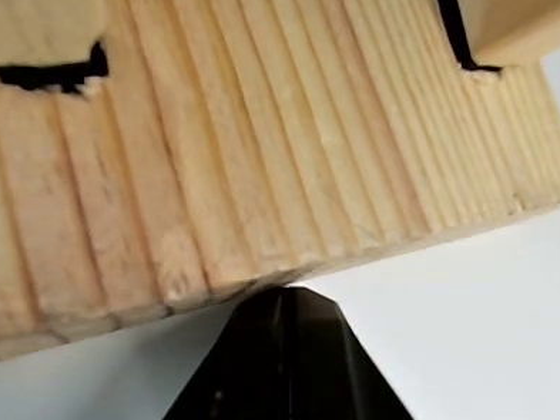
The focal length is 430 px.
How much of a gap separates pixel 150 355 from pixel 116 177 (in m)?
0.04

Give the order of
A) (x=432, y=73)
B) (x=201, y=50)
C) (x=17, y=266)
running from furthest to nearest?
(x=432, y=73), (x=201, y=50), (x=17, y=266)

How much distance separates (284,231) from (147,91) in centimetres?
3.3

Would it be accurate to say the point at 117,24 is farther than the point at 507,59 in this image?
No

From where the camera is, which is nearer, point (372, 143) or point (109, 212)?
point (109, 212)

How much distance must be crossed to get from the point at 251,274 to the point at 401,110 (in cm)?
5.4

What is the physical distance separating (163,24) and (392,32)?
0.176 feet

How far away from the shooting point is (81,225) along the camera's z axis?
6.8 centimetres

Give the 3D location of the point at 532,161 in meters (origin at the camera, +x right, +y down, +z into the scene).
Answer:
(0.066, -0.012, 0.113)

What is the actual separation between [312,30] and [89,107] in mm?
50

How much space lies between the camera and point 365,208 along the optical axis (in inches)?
3.50

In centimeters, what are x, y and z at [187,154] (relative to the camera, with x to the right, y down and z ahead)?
(-1.6, -0.9, 7.7)

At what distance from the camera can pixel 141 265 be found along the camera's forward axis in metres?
0.07

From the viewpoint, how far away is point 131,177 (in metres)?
0.07

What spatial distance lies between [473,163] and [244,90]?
0.195ft

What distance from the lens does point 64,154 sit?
7.0 centimetres

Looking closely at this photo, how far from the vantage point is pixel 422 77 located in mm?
108

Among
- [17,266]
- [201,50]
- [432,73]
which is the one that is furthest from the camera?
[432,73]

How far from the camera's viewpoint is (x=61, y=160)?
0.07 meters

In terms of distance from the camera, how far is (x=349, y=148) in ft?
0.30

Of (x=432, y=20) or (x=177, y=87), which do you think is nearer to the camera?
(x=177, y=87)

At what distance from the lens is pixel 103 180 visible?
71mm

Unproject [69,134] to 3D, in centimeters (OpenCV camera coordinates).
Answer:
(-3.3, -1.1, 7.2)
